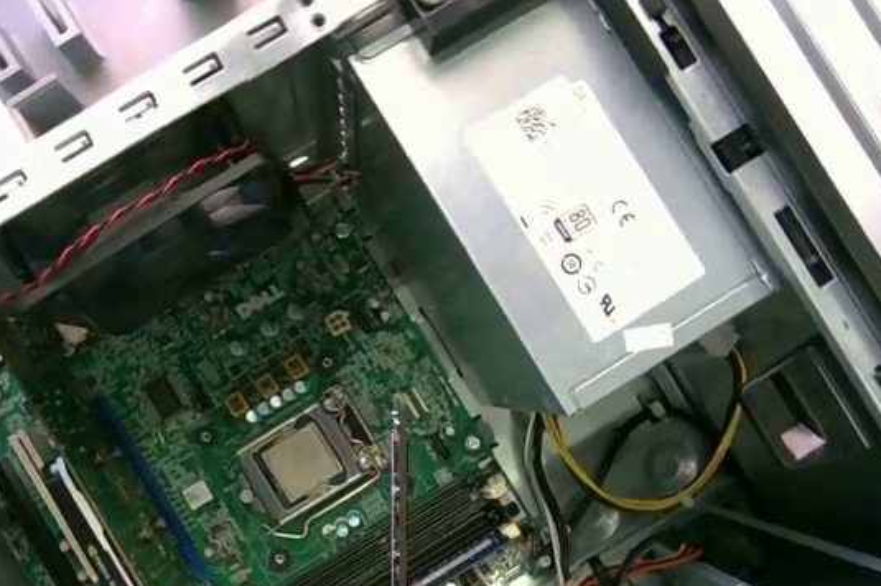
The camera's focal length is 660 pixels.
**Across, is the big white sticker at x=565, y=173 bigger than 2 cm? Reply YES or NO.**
YES.

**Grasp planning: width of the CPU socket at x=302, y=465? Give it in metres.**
Just about 0.066 m.

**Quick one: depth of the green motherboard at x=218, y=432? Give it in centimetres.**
The depth is 34.3 cm.

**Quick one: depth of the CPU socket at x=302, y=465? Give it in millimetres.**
Depth: 338 mm.

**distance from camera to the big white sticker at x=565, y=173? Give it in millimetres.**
Looks like 206 mm.

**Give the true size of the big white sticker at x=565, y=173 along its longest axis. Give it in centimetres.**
Maybe 7.8 cm.

